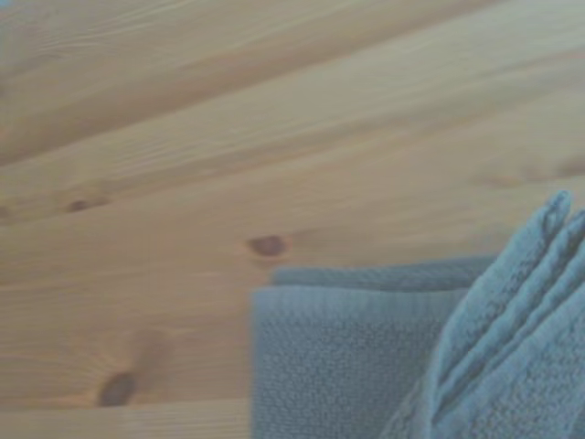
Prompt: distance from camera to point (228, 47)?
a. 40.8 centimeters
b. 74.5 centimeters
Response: a.

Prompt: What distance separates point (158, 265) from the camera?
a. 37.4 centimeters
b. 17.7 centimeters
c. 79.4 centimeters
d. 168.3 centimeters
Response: a.

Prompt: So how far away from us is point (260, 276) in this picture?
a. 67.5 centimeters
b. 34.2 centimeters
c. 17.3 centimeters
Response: b.

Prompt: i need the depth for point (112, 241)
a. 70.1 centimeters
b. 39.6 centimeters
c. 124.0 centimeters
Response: b.

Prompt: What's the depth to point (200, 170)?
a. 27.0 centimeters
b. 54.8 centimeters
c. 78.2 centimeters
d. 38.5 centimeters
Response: d.

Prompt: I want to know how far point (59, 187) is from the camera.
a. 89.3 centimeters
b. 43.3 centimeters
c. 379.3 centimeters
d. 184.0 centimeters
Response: b.

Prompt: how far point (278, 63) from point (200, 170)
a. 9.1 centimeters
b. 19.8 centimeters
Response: a.

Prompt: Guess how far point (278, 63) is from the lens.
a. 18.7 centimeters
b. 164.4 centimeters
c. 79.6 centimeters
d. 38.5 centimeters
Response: d.

